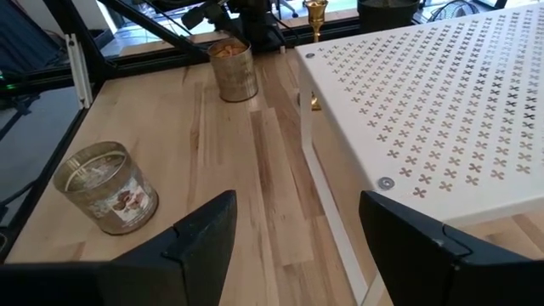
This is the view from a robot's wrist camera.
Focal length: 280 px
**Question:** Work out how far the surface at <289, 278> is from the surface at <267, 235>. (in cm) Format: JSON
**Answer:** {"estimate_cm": 5.4}

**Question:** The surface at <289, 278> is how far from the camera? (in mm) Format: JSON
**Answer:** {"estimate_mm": 281}

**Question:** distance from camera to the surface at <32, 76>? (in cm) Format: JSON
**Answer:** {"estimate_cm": 64.1}

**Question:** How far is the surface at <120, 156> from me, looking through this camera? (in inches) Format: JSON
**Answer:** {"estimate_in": 13.0}

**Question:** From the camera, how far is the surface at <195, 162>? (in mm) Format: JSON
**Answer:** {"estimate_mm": 412}

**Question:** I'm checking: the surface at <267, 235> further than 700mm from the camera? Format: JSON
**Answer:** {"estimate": false}

